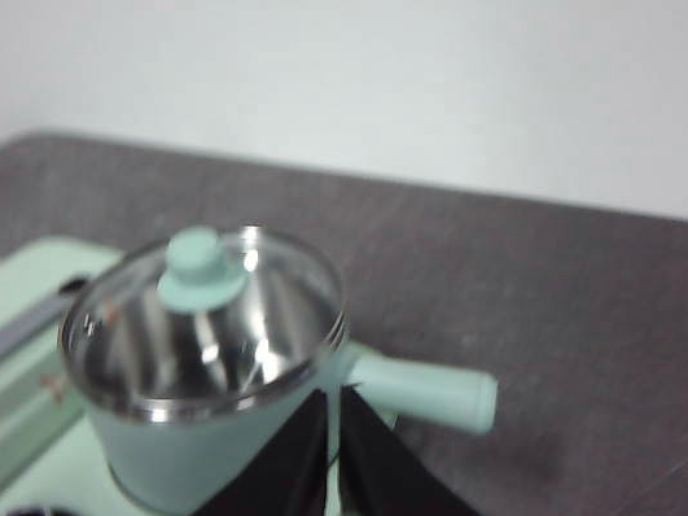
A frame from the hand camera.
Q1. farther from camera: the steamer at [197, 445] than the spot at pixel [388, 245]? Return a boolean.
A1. False

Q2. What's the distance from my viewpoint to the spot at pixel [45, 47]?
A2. 96.3cm.

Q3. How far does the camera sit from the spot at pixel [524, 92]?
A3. 68.2cm.

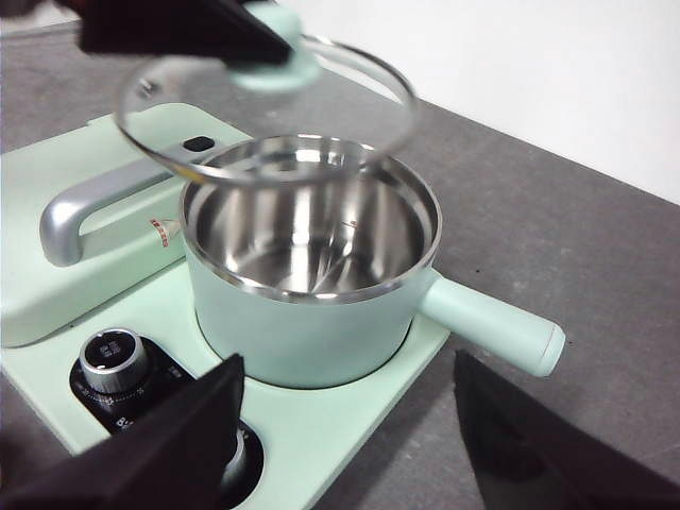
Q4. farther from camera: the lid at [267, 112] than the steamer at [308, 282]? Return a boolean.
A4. True

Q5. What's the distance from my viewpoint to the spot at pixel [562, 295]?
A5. 46.6cm.

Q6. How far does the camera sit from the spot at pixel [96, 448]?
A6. 7.9cm.

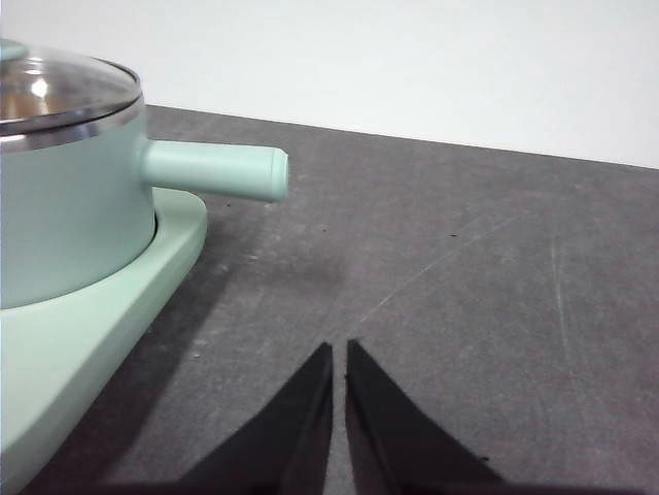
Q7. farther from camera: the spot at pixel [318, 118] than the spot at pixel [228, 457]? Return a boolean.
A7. True

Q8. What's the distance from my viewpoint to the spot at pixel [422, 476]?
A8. 6.7cm.

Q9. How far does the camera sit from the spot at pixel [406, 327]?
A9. 33.9cm.

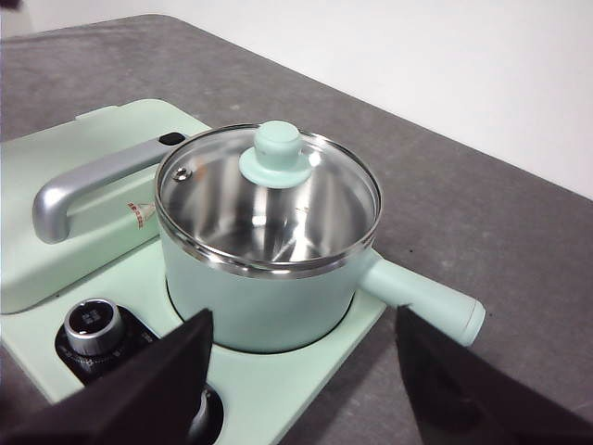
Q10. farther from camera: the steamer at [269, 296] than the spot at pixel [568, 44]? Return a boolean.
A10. False

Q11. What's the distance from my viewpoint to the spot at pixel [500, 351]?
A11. 39.4cm.

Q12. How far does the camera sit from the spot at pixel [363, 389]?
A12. 34.8cm.

